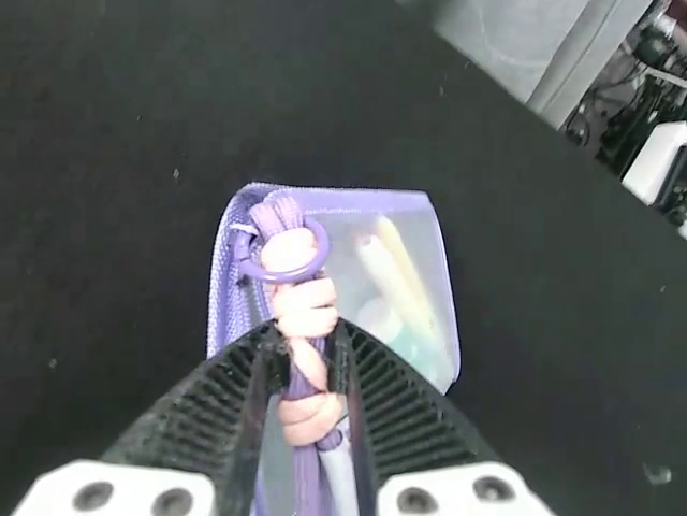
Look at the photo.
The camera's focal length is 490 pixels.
From the lens, pixel (56, 168) is about 12.6 in away.
The distance separating pixel (617, 206) and pixel (646, 314) is roughly 3.4 in.
In this image, the depth of pixel (617, 206) is roughly 15.5 in.
The z-distance from the camera to pixel (339, 127) is 14.3 in.
